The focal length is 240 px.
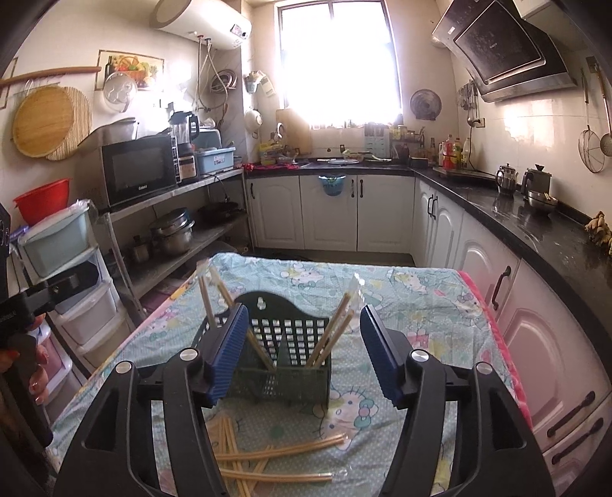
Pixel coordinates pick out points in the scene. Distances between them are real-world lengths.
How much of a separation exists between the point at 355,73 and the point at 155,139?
1830 millimetres

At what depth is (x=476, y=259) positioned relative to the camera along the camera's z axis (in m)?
0.596

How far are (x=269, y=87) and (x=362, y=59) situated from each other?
0.926 metres

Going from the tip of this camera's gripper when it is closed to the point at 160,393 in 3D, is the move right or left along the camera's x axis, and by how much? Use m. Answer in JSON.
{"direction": "left", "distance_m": 0.052}

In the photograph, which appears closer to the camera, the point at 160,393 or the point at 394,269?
the point at 160,393

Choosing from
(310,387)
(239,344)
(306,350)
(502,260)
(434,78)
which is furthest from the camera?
(434,78)

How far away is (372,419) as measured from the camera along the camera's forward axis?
25.1 cm

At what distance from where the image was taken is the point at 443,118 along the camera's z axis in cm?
154.4

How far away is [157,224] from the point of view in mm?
1062

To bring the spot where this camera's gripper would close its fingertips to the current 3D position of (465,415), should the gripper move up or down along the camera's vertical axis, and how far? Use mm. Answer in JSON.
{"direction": "down", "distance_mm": 19}

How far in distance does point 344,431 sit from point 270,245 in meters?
1.733

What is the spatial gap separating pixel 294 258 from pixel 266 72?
1812mm

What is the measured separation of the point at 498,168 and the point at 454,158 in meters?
0.380

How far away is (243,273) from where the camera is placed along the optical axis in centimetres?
64.1

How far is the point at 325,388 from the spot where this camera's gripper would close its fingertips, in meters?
0.190

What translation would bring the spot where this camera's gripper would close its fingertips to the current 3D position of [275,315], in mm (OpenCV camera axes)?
(-38, 47, 167)

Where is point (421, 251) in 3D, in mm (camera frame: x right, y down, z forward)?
(737, 2, 1345)

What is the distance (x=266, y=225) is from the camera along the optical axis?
6.050 feet

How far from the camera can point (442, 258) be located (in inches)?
37.32

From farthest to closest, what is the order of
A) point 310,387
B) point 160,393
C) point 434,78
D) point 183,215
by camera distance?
point 434,78
point 183,215
point 310,387
point 160,393

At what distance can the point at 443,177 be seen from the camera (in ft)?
3.371

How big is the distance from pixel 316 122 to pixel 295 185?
0.791 meters

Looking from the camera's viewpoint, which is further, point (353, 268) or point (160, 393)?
point (353, 268)

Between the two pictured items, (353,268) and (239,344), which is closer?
(239,344)

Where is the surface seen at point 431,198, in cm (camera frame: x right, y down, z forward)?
(66.5, -27.8, 108.0)

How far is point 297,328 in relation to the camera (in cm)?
30.2

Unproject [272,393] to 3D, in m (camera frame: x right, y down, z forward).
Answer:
(-0.043, 0.196, 0.280)
